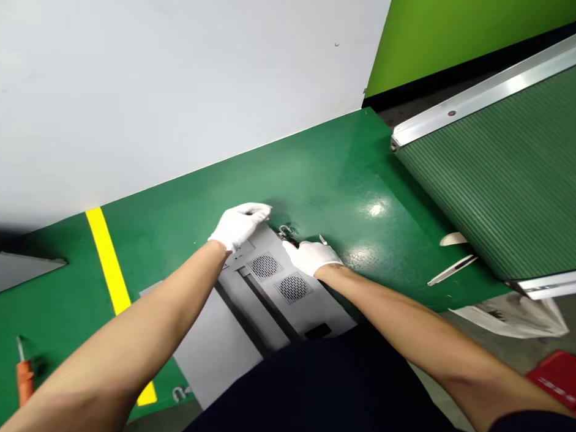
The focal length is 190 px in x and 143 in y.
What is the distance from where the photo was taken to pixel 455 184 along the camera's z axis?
36.6 cm

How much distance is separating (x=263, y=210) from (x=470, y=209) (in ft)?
1.357

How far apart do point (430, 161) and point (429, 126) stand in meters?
0.088

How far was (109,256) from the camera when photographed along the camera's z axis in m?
0.625

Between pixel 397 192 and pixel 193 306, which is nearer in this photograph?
pixel 193 306

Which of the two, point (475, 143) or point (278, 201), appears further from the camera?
point (278, 201)

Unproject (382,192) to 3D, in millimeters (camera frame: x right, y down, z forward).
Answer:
(257, -85, 508)

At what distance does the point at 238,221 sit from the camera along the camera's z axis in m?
0.368

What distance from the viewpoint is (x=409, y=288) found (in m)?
0.449

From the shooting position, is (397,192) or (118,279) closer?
(397,192)

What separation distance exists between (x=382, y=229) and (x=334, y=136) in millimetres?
382

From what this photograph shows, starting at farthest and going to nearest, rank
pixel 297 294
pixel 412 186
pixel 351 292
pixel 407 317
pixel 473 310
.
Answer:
pixel 473 310 → pixel 412 186 → pixel 297 294 → pixel 351 292 → pixel 407 317

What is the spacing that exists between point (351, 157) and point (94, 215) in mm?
835

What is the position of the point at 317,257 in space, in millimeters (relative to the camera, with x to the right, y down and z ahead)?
(62, 113, 396)

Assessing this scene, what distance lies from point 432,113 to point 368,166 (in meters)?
0.198

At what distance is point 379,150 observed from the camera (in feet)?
1.749

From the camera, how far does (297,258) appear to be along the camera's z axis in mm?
415

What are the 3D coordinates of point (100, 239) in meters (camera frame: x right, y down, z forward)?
(-0.576, 0.095, 0.647)

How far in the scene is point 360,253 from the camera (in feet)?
1.582

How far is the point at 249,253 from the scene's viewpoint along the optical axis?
1.624 feet

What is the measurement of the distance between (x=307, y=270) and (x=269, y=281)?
122 millimetres

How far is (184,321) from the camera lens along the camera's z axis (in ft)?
0.879

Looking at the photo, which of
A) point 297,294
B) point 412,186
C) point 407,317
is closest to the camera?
point 407,317
